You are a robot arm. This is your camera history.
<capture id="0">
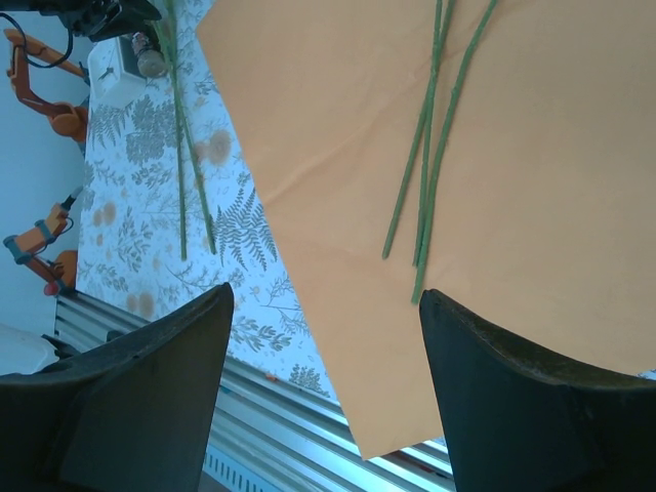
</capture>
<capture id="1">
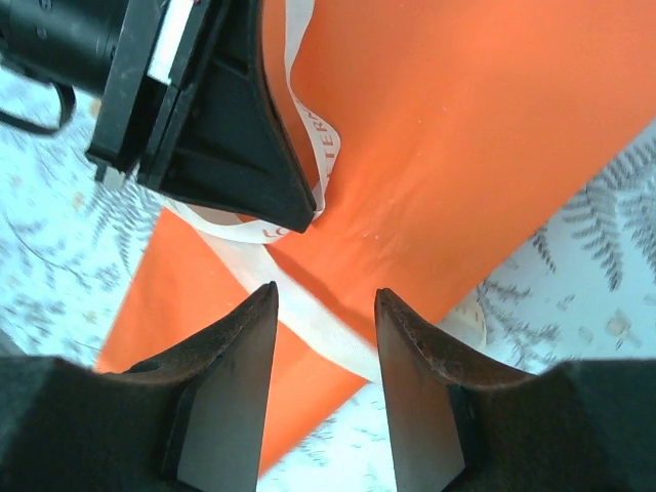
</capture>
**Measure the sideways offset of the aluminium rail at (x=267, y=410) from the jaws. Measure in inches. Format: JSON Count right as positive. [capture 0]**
{"right_in": -2.8}

